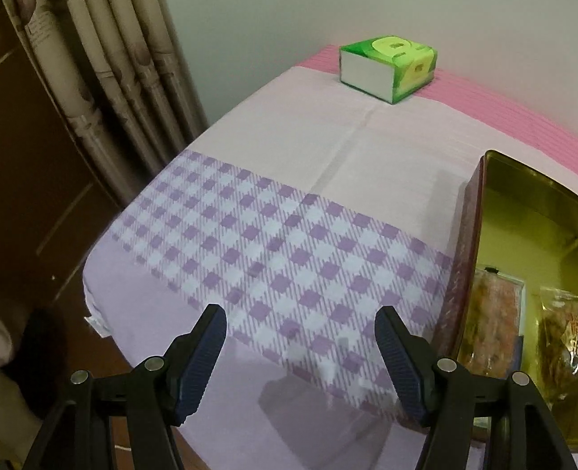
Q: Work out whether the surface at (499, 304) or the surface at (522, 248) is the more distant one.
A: The surface at (522, 248) is farther.
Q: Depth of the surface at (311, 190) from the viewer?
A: About 9.9 inches.
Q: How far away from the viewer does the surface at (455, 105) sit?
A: That's 12.6 inches.
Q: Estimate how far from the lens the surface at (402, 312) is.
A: 7.1 inches or so.
